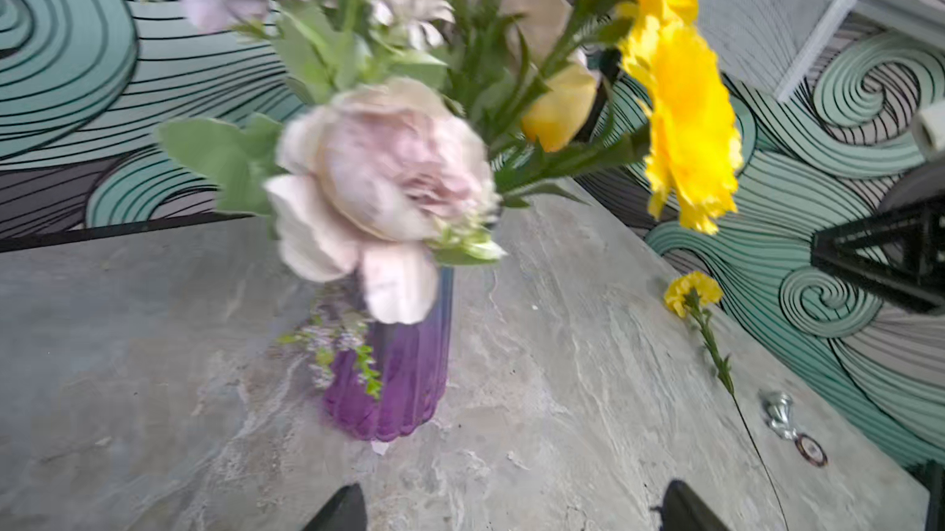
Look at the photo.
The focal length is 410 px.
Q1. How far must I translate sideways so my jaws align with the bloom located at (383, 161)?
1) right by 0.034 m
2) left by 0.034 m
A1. 2) left by 0.034 m

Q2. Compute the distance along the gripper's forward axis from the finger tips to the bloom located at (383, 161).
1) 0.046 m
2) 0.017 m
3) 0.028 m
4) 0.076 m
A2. 1) 0.046 m

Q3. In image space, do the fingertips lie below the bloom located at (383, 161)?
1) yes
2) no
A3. 1) yes

